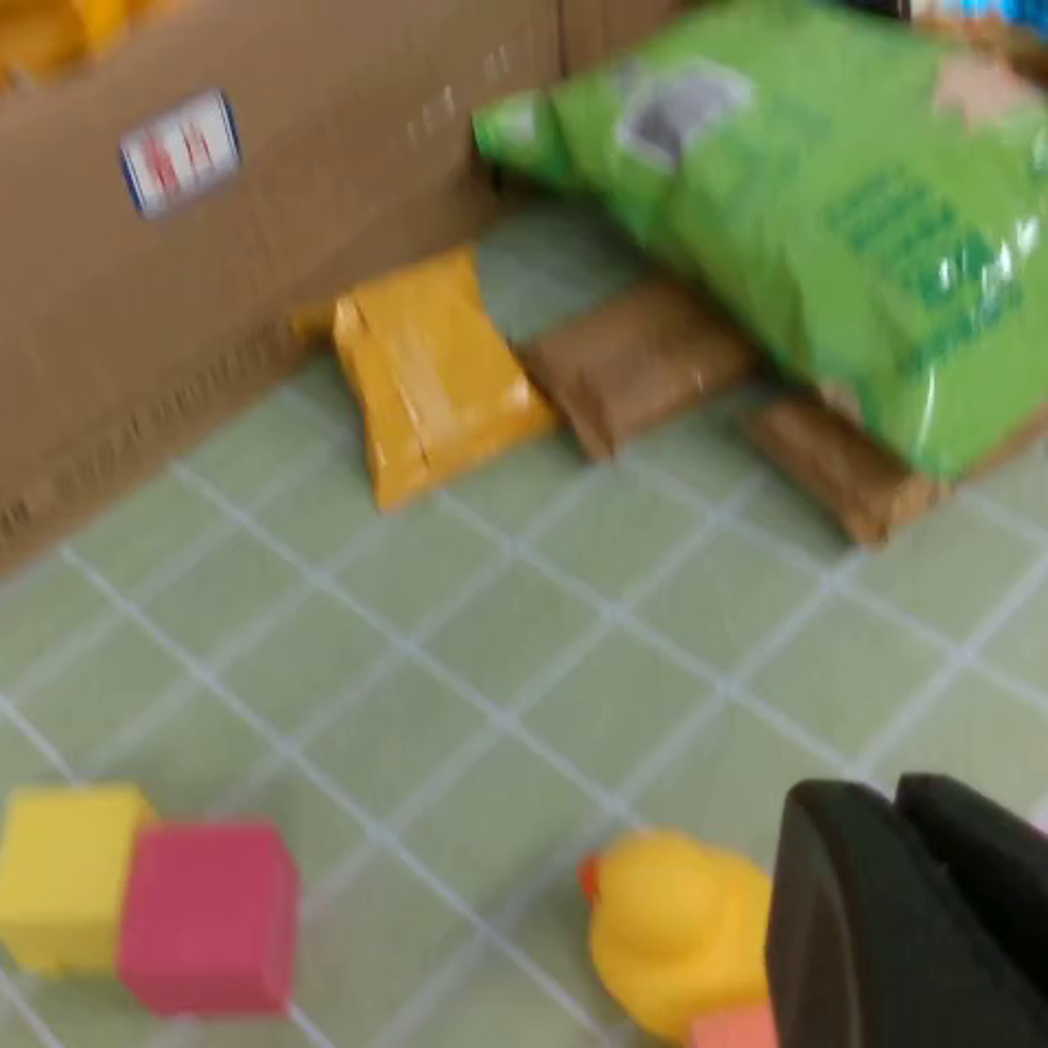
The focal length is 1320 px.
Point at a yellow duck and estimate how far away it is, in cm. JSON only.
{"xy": [679, 928], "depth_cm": 28.3}
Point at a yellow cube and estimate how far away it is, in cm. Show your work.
Location: (66, 852)
Opposite edges: (41, 974), (86, 789)
Apparent size = sqrt((86 - 41)**2 + (974 - 789)**2) = 190 px
Actual size ~ 5.1 cm
Depth = focal length * actual size / apparent size = 1320 * 5.1 / 190 = 35.4 cm
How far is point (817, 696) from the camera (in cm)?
36.5
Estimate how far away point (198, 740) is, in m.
0.391
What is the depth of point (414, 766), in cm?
37.3
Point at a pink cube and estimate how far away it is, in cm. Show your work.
Location: (206, 946)
Opposite edges: (123, 918), (296, 918)
Apparent size = 296 - 123 = 173 px
Actual size ~ 4.4 cm
Depth = focal length * actual size / apparent size = 1320 * 4.4 / 173 = 33.6 cm
